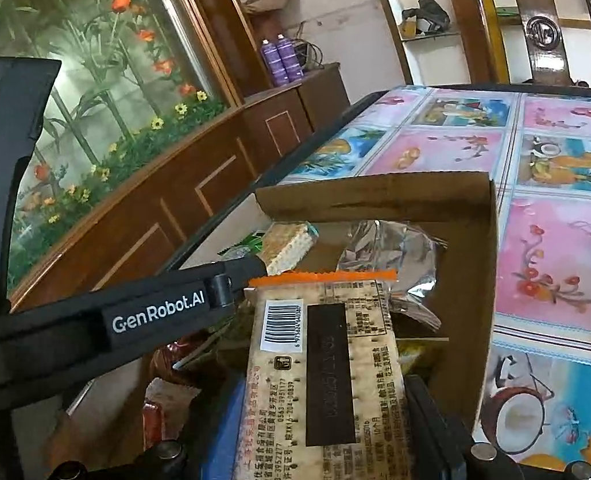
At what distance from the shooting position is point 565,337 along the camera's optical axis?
0.14m

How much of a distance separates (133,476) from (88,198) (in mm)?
1014

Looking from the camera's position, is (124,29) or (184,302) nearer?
(184,302)

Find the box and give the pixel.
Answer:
(477, 296)

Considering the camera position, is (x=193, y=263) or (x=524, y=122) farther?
(x=524, y=122)

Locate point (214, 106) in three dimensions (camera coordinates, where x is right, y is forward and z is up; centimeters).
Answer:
(-31.1, 126.1, 51.6)

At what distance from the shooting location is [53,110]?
0.82 m

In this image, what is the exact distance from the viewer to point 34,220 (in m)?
0.76

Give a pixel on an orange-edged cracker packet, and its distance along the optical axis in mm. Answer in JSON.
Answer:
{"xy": [328, 411], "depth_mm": 97}

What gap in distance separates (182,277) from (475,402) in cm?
10.5

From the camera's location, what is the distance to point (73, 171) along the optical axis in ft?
2.86

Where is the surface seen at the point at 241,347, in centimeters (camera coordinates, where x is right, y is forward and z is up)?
(-2.5, 15.1, -4.7)

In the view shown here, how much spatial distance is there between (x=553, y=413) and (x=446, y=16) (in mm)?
1501

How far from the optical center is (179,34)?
1.15 meters

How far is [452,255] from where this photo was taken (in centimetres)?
20.9

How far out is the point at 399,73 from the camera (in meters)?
1.46

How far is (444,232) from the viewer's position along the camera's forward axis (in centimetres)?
23.0

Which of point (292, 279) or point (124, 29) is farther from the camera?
point (124, 29)

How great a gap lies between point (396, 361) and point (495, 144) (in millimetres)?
314
